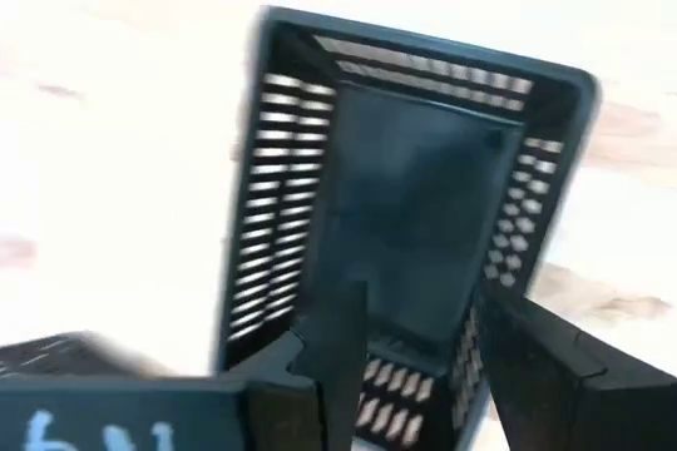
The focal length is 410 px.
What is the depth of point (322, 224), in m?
0.213
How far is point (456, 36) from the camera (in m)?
0.179
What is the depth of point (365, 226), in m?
0.208
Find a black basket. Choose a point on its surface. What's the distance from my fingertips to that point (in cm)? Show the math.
Where the fingertips would meet: at (422, 296), depth: about 10.9 cm
Black basket: at (418, 130), depth: about 19.1 cm
Ahead = object depth - fingertip depth = 19.1 - 10.9 = 8.2 cm
Right of the fingertips: about 0.6 cm
Down from the fingertips: about -6.4 cm
Distance = sqrt(ahead^2 + right^2 + down^2) = sqrt(8.2^2 + 0.6^2 + (-6.4)^2) = 10.4 cm
